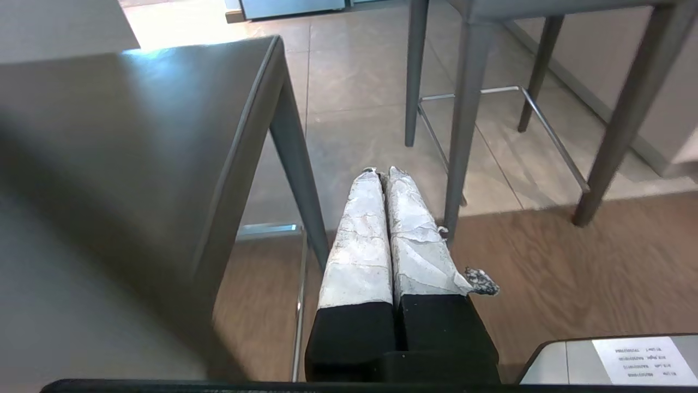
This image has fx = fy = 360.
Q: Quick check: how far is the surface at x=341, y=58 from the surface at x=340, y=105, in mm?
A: 427 mm
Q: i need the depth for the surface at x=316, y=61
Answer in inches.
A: 68.5 in
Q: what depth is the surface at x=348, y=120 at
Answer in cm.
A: 135.6 cm
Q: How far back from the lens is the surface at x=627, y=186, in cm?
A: 100.6 cm
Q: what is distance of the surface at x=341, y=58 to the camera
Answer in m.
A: 1.736 m
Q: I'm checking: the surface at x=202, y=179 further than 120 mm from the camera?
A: yep
